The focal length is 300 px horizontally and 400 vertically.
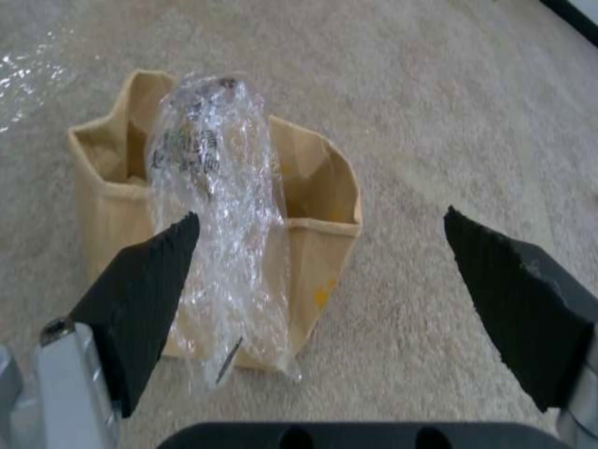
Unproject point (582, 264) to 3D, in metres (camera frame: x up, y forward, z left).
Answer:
(-0.042, 0.424, -0.395)

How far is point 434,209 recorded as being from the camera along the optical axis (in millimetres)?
346

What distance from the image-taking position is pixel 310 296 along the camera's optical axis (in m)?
0.20

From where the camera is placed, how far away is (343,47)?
1.430 feet

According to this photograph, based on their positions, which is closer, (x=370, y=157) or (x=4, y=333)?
(x=4, y=333)

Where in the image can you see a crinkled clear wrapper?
(217,206)

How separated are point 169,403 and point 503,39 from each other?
98.6 cm

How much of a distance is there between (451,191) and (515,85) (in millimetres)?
457

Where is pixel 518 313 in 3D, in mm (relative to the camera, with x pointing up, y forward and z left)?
(-19, 87, -63)

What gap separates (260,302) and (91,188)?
3.62 inches

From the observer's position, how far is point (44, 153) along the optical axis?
0.734ft

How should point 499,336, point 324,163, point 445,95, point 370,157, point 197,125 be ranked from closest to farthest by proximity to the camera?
point 499,336 → point 197,125 → point 324,163 → point 370,157 → point 445,95

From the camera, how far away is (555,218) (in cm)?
45.6

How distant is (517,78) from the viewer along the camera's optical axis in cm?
70.1

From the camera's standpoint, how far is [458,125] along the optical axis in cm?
47.0

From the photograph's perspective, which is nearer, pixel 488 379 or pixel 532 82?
pixel 488 379

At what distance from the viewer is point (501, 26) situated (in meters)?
0.86

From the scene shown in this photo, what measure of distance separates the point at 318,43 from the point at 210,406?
14.33 inches
